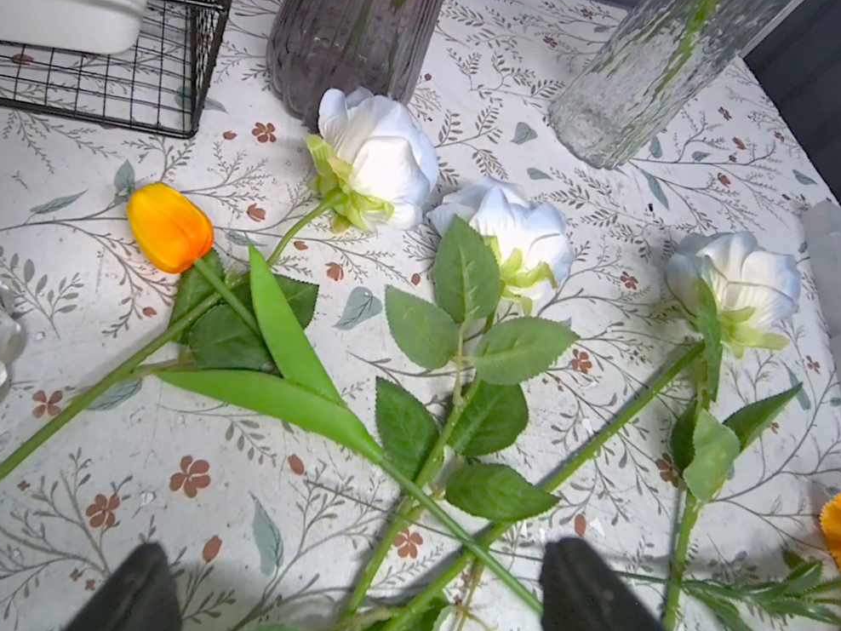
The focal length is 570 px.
Q1. gripper aperture needed for the orange bud flower near (169, 225)?
A1. 4.3 cm

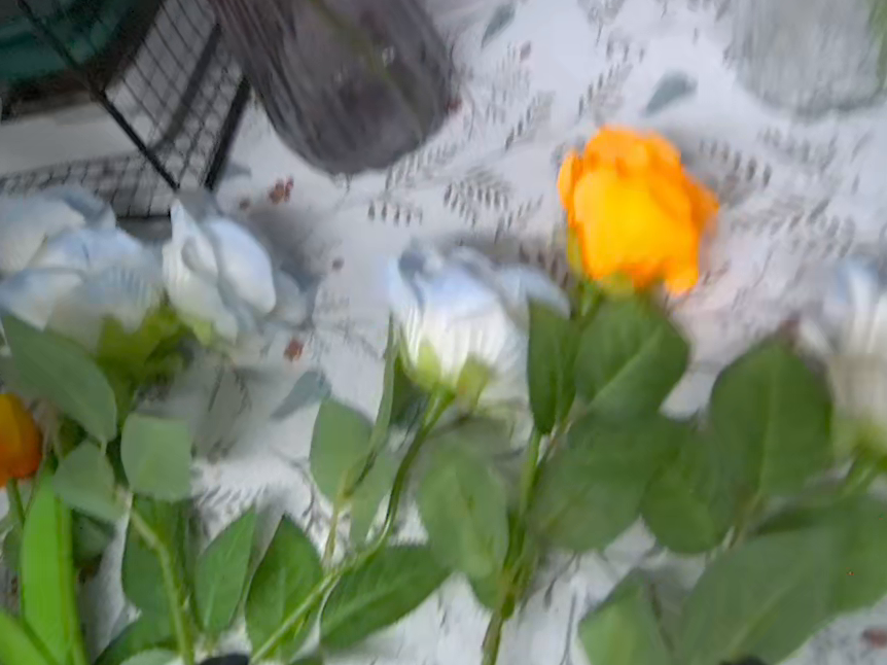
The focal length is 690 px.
Q2. gripper aperture needed for the orange bloom near (636, 206)?
A2. 5.7 cm

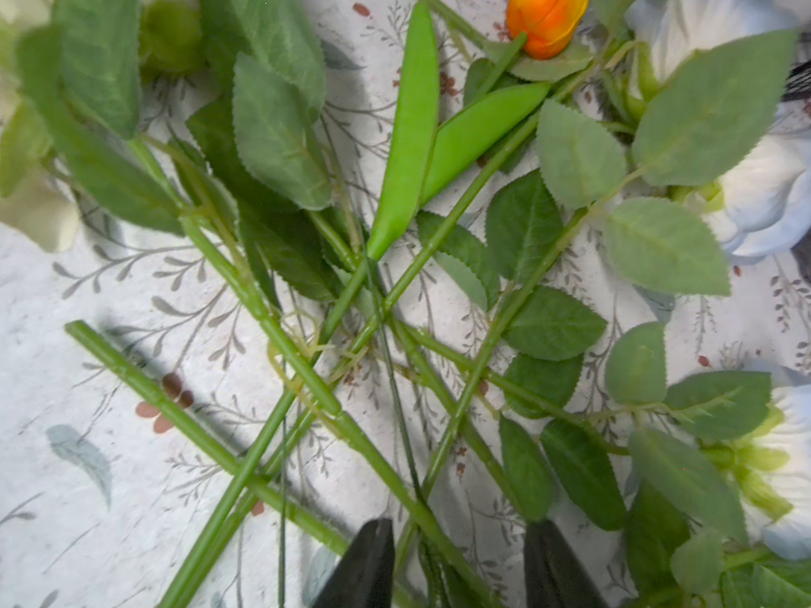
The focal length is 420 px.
Q3. gripper aperture needed for the big leaf near (579, 462)?
A3. 2.4 cm

